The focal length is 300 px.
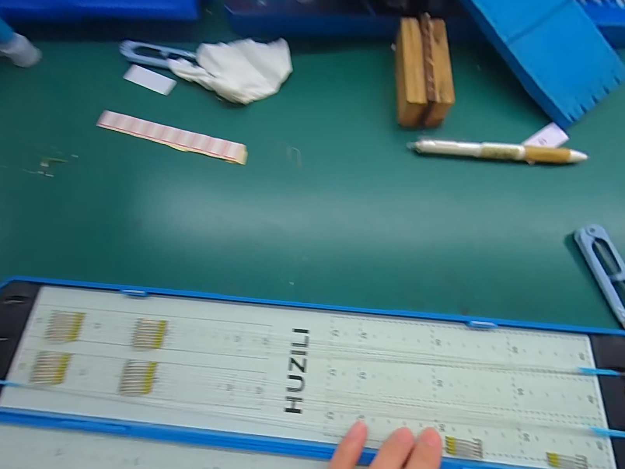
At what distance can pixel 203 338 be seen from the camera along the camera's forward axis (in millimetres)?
210

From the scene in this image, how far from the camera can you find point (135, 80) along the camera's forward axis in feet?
0.94

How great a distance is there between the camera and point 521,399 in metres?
0.20

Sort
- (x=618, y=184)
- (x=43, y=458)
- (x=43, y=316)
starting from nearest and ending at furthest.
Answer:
1. (x=43, y=458)
2. (x=43, y=316)
3. (x=618, y=184)

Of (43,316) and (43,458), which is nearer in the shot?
(43,458)

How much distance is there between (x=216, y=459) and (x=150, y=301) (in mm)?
113

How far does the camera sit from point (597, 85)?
0.823ft

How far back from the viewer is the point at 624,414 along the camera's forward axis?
7.35 inches

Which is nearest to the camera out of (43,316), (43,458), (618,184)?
(43,458)

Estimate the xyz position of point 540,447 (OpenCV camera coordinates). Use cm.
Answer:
(14.1, 13.2, 18.6)

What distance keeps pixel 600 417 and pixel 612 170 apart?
7.70 inches

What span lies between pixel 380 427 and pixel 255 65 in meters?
0.31

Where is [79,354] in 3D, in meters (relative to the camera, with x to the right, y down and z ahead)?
(-0.164, 0.084, 0.211)

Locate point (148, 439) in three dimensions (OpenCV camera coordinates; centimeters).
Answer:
(-10.5, 13.0, 19.1)

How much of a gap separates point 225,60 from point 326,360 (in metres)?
0.27

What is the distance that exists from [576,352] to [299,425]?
7.59 inches

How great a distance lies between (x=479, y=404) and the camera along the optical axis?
19.5cm

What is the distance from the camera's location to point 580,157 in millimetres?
250

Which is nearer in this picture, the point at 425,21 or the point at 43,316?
the point at 43,316

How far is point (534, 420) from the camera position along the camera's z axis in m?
0.19

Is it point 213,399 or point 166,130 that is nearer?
point 213,399

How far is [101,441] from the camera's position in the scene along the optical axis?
0.19 meters

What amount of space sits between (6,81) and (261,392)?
0.39 meters
